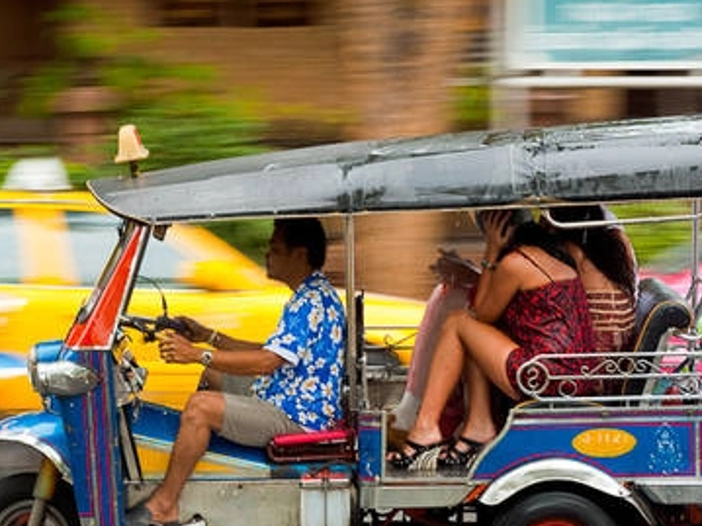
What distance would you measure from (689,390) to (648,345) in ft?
0.83

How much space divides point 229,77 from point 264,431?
17339 mm

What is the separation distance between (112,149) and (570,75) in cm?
430

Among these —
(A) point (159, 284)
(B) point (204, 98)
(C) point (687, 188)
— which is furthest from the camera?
(B) point (204, 98)

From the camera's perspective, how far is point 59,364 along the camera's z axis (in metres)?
13.6

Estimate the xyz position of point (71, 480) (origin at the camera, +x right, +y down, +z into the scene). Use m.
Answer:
(-1.07, 0.83, 13.58)

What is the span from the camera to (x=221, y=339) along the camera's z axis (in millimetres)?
14313

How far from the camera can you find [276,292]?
18646mm

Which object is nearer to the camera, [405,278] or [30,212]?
[30,212]

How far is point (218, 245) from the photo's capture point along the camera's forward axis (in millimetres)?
18854

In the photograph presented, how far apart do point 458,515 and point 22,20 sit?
1836cm

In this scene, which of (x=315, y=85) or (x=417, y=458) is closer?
(x=417, y=458)

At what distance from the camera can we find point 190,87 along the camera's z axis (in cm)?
2945

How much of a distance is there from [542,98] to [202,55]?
4.82 meters

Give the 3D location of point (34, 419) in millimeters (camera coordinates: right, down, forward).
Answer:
(-1242, 613, 13899)

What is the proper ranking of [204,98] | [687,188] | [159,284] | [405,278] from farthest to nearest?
[204,98] → [405,278] → [159,284] → [687,188]

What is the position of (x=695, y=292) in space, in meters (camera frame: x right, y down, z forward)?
(1.43, 0.12, 14.69)

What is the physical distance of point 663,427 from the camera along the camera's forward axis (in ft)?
44.4

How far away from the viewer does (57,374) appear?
13480mm

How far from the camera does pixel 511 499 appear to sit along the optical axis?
13624 mm

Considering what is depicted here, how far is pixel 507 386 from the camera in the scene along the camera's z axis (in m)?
13.7

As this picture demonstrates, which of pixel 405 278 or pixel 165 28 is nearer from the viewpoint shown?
pixel 405 278

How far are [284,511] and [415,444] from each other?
0.58 meters
